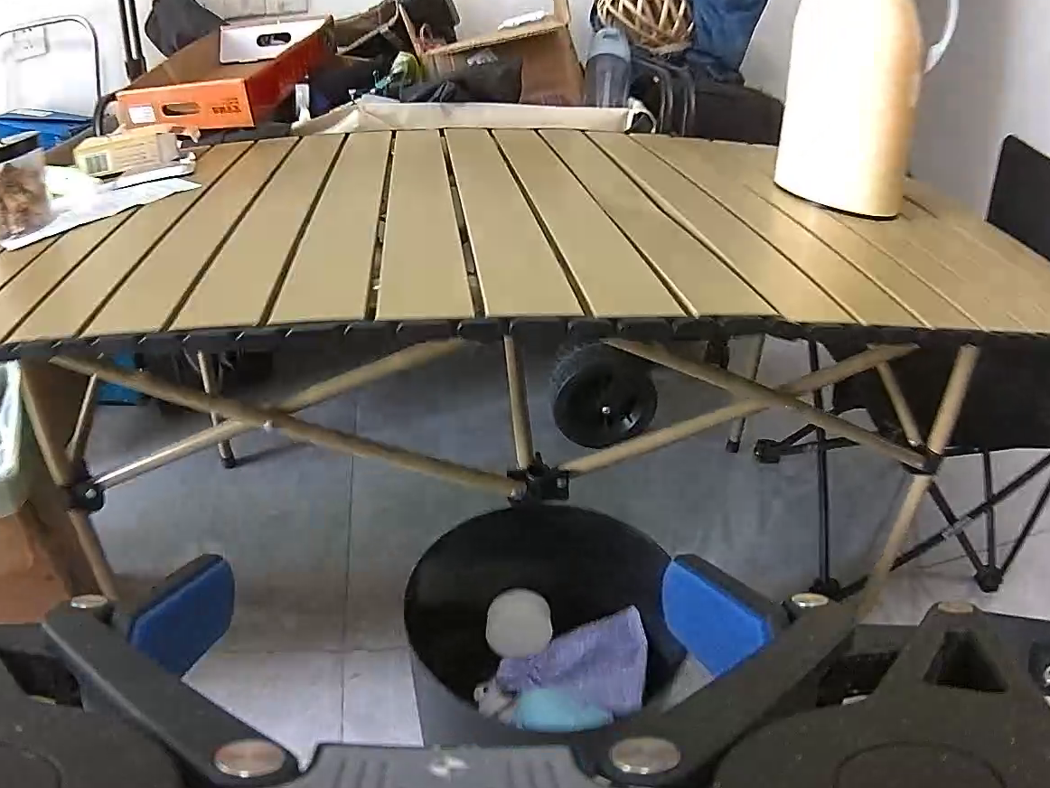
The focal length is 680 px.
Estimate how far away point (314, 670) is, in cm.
72.8
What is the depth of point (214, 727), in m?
0.063
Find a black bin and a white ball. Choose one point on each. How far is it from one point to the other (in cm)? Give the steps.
Black bin: at (446, 587), depth ≈ 55.8 cm
White ball: at (519, 623), depth ≈ 59.8 cm
Difference across the image ≈ 8.2 cm
Depth difference = 59.8 - 55.8 = 4.0 cm
Straight-line distance = √(difference across the image² + depth difference²) = √(8.2² + 4.0²) = 9.1 cm
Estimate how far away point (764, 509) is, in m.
0.937
